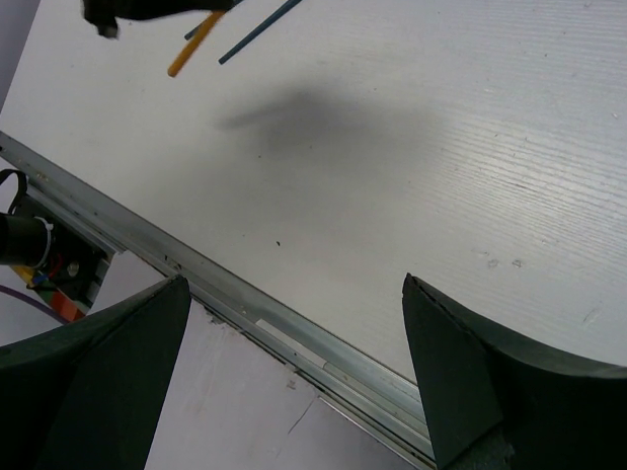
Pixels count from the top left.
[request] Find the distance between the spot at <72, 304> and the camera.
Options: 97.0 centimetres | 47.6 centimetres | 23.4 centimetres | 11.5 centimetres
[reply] 47.6 centimetres
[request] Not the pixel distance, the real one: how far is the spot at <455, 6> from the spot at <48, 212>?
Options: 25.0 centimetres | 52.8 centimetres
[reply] 52.8 centimetres
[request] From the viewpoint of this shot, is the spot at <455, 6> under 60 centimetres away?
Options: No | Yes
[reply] Yes
